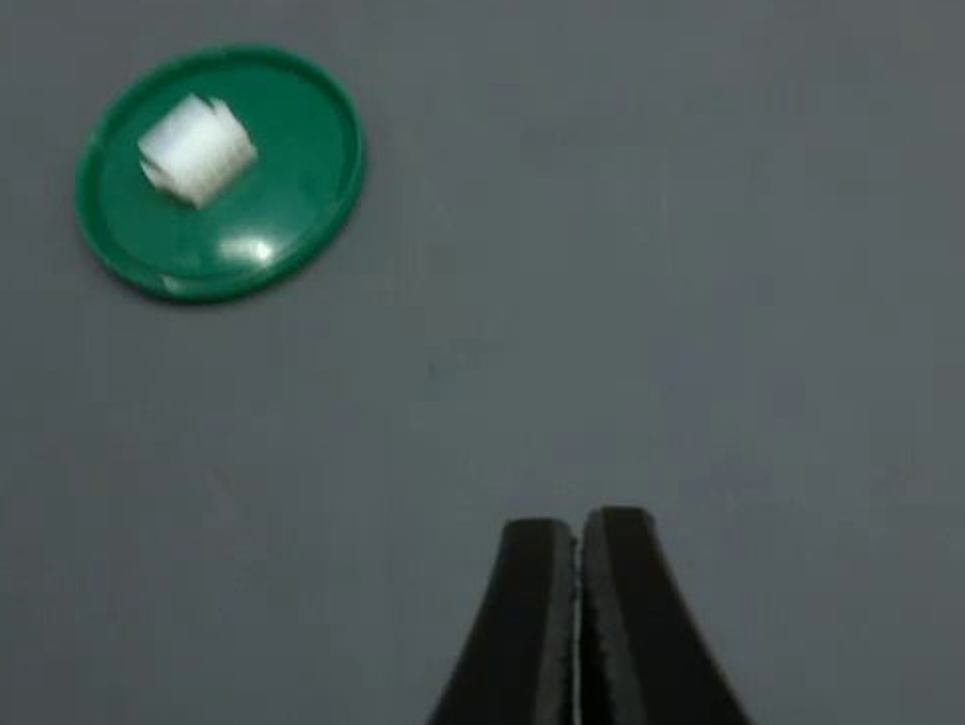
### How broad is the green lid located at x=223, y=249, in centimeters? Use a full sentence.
Measured across, the green lid located at x=223, y=249 comes to 8.7 centimeters.

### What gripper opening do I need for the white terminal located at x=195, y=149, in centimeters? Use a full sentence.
A grasp on the white terminal located at x=195, y=149 requires a jaw opening of about 3.1 centimeters.

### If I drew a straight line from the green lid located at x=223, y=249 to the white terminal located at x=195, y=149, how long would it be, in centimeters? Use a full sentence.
A string stretched from the green lid located at x=223, y=249 to the white terminal located at x=195, y=149 would measure 3.0 centimeters.

